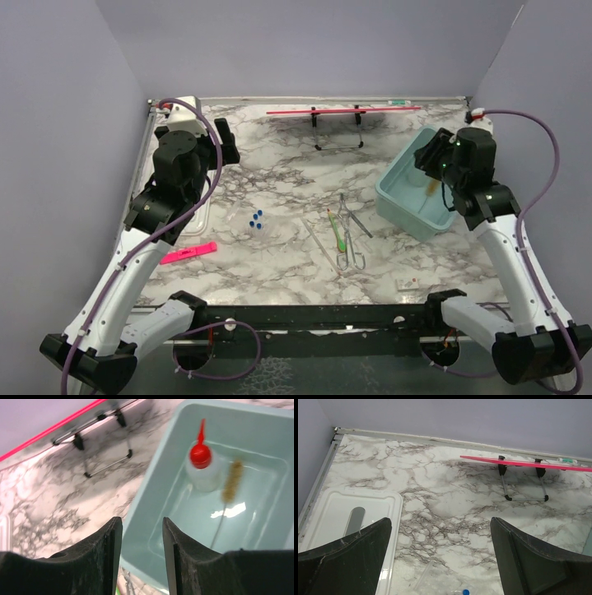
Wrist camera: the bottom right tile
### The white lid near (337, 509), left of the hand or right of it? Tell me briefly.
Should be left.

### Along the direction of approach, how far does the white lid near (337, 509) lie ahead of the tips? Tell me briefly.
It's 19.5cm.

